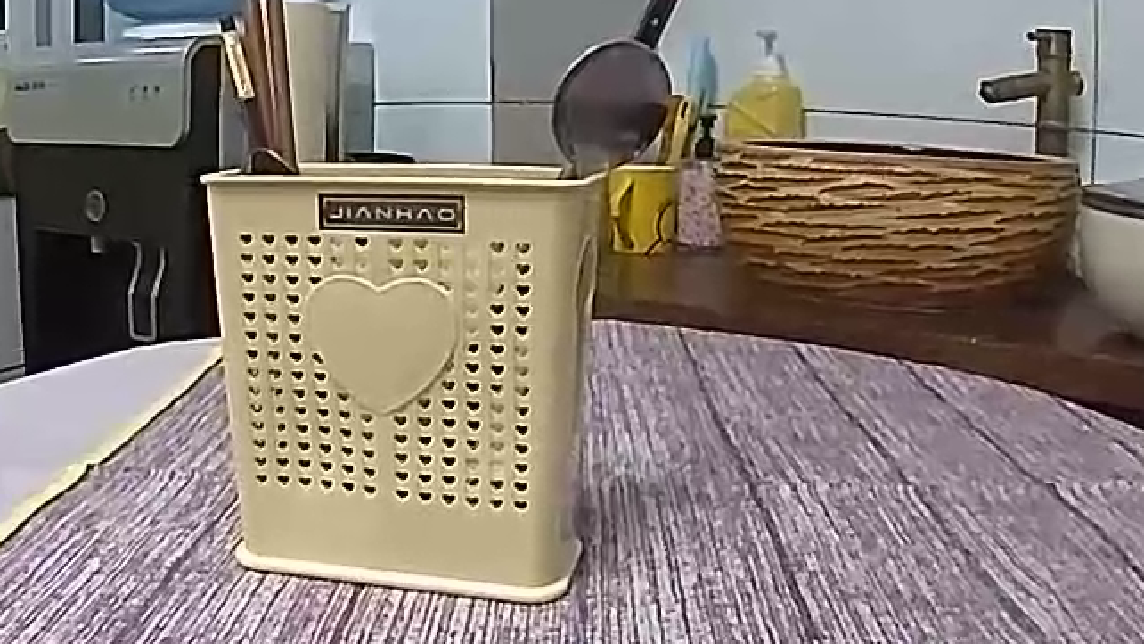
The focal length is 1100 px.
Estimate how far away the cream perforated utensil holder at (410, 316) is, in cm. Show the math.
Real span ≈ 13.3 cm
Edge pixels: (225, 376), (581, 385)
Span in the image = √((581 − 225)² + (385 − 376)²) = 356 px
Distance from the camera = focal length × real span ÷ span in the image = 1100 × 13.3 ÷ 356 = 41.1 cm
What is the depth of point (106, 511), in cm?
47.9
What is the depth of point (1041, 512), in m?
0.46
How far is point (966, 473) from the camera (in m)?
0.53
